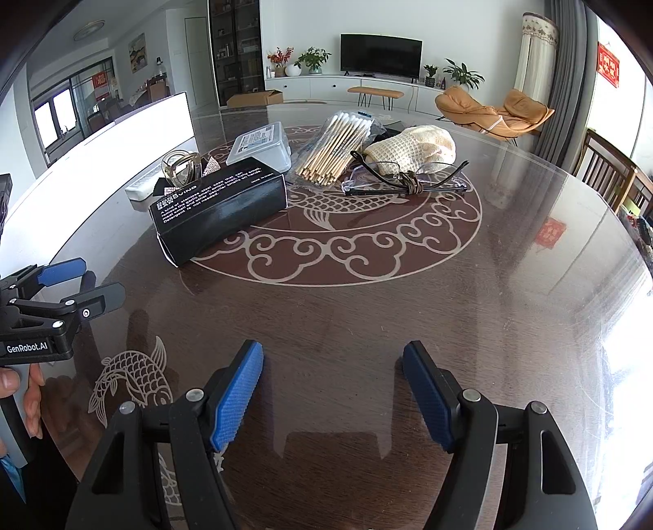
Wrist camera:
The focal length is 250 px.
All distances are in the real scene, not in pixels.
The spot at <265, 281> lies at a distance from the spot at <277, 188> of about 7.4cm.
In this image, the depth of the spot at <277, 188> is roughly 17.7cm.
The scene depth at the spot at <198, 97> is 287.0cm.
In camera coordinates, the spot at <332, 471> has a depth of 8.6cm.
The camera's distance to the spot at <265, 281> comes out to 15.2cm.
The distance separating the spot at <332, 471> and the spot at <545, 330> is roughly 16.3cm.
